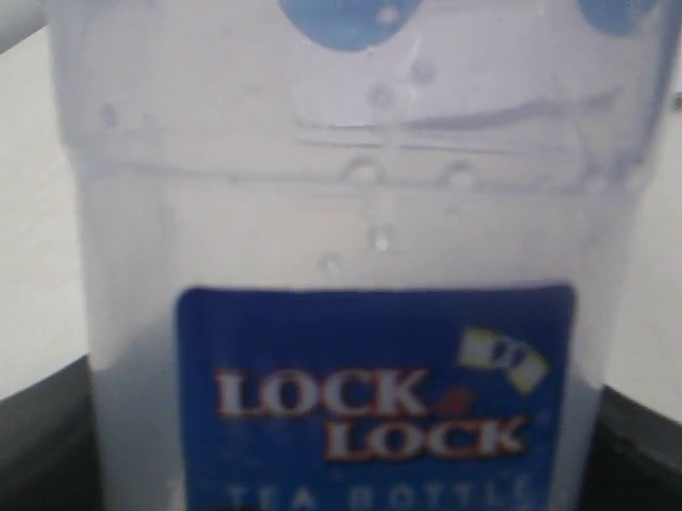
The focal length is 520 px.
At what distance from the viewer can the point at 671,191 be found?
0.265 m

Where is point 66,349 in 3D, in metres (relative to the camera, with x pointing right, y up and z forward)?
(-0.114, -0.049, 0.222)

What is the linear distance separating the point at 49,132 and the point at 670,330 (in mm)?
382

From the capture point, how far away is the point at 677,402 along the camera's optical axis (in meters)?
0.180

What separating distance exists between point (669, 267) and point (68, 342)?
0.258m

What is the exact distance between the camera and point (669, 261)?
0.754 feet

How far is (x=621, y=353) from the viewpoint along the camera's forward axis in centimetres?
19.7

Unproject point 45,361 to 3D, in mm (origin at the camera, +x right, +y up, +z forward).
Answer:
(-121, -53, 218)

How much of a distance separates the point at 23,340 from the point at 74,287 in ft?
0.103

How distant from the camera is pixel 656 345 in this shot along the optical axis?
0.650ft

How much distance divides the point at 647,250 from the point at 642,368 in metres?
0.067

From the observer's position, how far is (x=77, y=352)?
0.723 ft

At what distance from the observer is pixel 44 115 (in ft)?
1.271

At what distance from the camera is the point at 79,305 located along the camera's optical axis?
242mm

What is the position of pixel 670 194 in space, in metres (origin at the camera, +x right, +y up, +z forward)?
(0.165, 0.019, 0.263)

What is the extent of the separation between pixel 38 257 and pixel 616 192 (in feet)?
0.965

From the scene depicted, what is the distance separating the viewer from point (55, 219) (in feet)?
0.956
